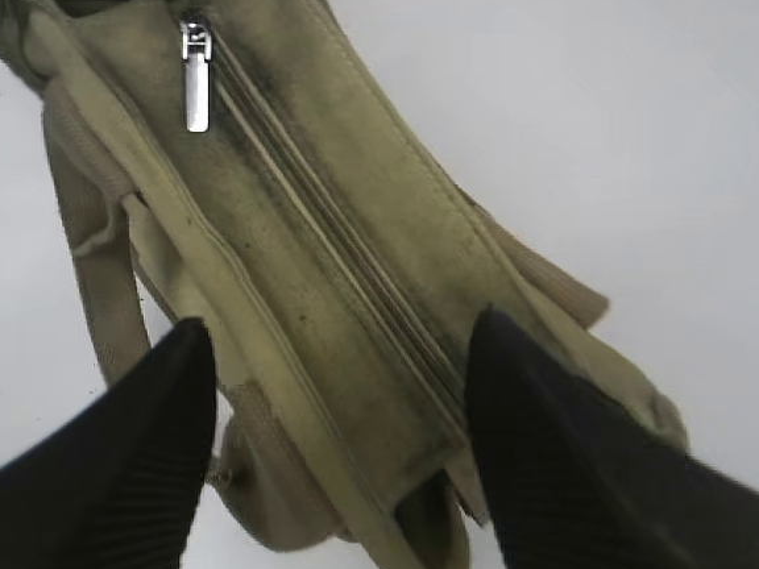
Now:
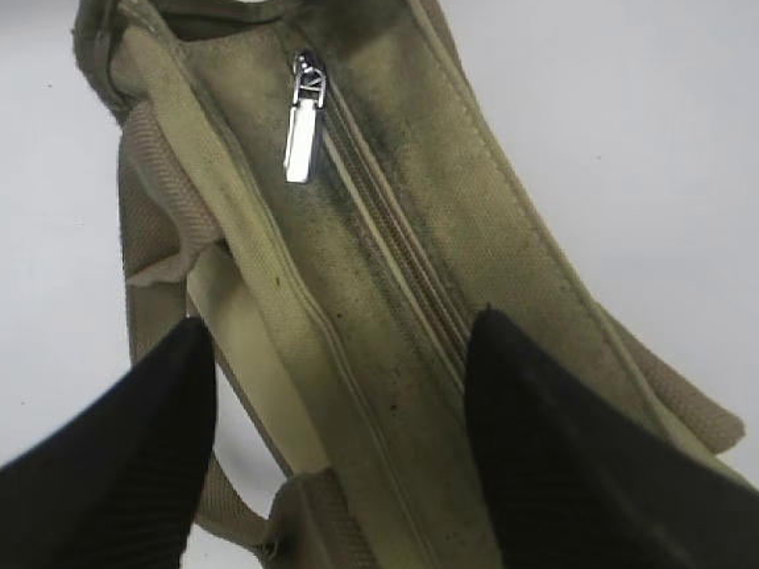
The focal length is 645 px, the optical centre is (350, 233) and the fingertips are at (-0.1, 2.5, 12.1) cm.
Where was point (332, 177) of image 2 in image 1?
[229, 122]
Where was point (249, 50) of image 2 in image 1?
[138, 16]
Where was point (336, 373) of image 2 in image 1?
[245, 294]
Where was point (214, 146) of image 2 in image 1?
[115, 109]
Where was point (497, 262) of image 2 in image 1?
[380, 175]
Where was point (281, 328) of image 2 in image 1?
[197, 263]
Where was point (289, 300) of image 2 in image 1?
[198, 237]
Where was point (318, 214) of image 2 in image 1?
[221, 157]
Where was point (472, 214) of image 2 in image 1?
[355, 136]
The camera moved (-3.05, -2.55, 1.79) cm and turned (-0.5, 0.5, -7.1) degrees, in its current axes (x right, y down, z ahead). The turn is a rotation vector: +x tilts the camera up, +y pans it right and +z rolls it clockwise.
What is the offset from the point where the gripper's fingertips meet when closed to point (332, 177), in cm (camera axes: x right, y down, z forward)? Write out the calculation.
Match in image 1: (229, 122)
Lens distortion: small
Without the rotation = (229, 122) rotated by (0.5, -0.5, 7.1) degrees = (238, 102)
Shift in x = 238 − 332 = -94 px
Pixels from centre = 238 − 350 = -112 px
Depth = (focal length × move right − pixels from centre × move ahead) ÷ shift = (645 × (-3.05) − (-112) × 1.79) ÷ (-94) = (-1967.25 − (-200.48)) ÷ (-94) = -1766.77 ÷ (-94) = 18.8 cm
Right of the camera = (x − centre x) × depth ÷ focal length = (332 − 350) × 18.8 ÷ 645 = -0.5 cm
Down from the camera = (y − centre y) × depth ÷ focal length = (177 − 233) × 18.8 ÷ 645 = -1.6 cm
Offset = (right, down, depth) − fingertips = (-0.5, -1.6, 18.8) − (-0.1, 2.5, 12.1) = (-0.4, -4.1, 6.7) cm
Between the fingers? no
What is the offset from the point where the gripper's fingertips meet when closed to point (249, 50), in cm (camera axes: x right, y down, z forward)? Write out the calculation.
Match in image 1: (138, 16)
Lens distortion: small
Without the rotation = (138, 16) rotated by (0.5, -0.5, 7.1) degrees = (160, -16)
Shift in x = 160 − 249 = -89 px
Pixels from centre = 160 − 350 = -190 px
Depth = (focal length × move right − pixels from centre × move ahead) ÷ shift = (645 × (-3.05) − (-190) × 1.79) ÷ (-89) = (-1967.25 − (-340.1)) ÷ (-89) = -1627.15 ÷ (-89) = 18.3 cm
Right of the camera = (x − centre x) × depth ÷ focal length = (249 − 350) × 18.3 ÷ 645 = -2.9 cm
Down from the camera = (y − centre y) × depth ÷ focal length = (50 − 233) × 18.3 ÷ 645 = -5.2 cm
Offset = (right, down, depth) − fingertips = (-2.9, -5.2, 18.3) − (-0.1, 2.5, 12.1) = (-2.8, -7.7, 6.2) cm
Between the fingers? no
